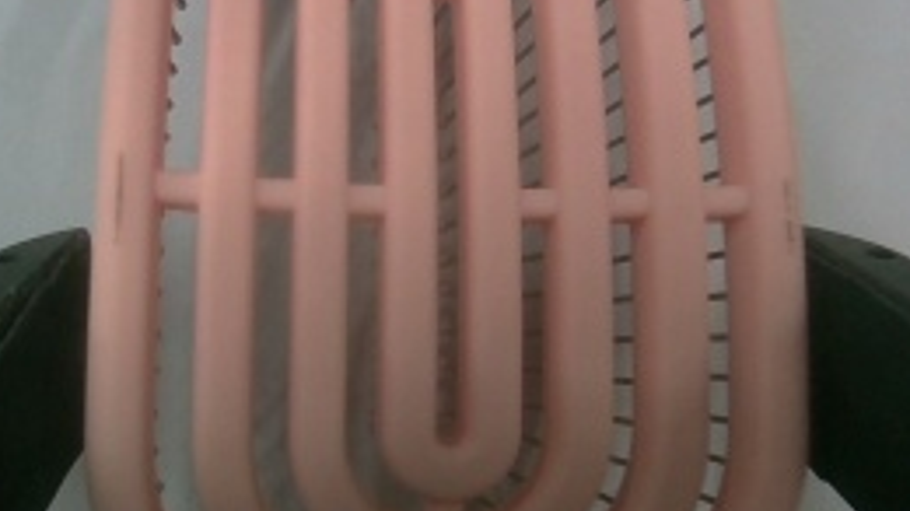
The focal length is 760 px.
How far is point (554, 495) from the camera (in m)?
0.079
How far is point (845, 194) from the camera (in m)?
0.118
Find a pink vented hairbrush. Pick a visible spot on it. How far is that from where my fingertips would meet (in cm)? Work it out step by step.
Where the fingertips would meet: pixel (423, 257), depth ≈ 11.2 cm
Pink vented hairbrush: pixel (449, 397), depth ≈ 8.1 cm
Forward = object depth - fingertip depth = 8.1 - 11.2 = -3.1 cm
Right of the fingertips ≈ 0.0 cm
Down from the fingertips ≈ 1.3 cm
Total distance = sqrt(forward^2 + right^2 + down^2) = sqrt((-3.1)^2 + 0.0^2 + 1.3^2) = 3.4 cm
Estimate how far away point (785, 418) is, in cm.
7.7
